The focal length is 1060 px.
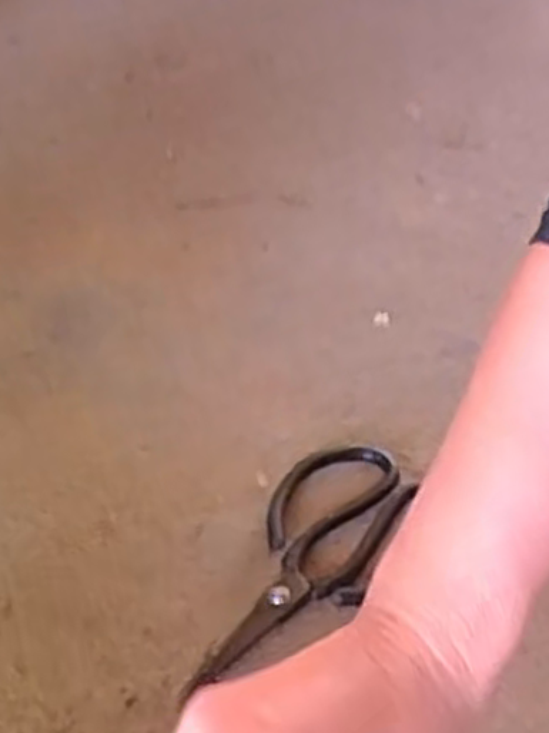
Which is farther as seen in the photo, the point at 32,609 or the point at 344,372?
the point at 344,372

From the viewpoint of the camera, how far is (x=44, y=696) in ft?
1.764

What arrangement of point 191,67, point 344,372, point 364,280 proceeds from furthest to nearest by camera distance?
point 191,67 → point 364,280 → point 344,372

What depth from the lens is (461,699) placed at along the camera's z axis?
0.318 meters

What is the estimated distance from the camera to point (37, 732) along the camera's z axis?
0.520m

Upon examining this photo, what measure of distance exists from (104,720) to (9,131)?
604 millimetres

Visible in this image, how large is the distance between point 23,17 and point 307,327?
0.590 metres

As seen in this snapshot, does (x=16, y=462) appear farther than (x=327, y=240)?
No

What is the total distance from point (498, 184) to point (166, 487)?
0.404 metres

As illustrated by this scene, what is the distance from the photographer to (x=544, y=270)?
1.190 ft

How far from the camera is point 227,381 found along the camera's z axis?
0.711 metres

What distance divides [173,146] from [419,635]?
672 millimetres

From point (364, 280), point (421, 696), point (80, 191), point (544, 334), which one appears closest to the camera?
point (421, 696)

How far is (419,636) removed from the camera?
0.324m

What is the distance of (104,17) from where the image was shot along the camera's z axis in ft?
3.566

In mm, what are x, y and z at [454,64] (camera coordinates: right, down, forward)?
(171, -289, 1016)

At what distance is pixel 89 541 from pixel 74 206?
35.2 cm

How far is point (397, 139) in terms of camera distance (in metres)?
0.907

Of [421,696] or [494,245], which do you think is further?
[494,245]

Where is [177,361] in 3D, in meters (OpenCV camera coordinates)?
(-0.068, -0.004, 0.736)

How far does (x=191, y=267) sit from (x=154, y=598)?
0.984 ft

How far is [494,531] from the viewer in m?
0.335

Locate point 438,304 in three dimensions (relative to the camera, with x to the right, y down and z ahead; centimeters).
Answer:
(11.8, -4.5, 77.1)
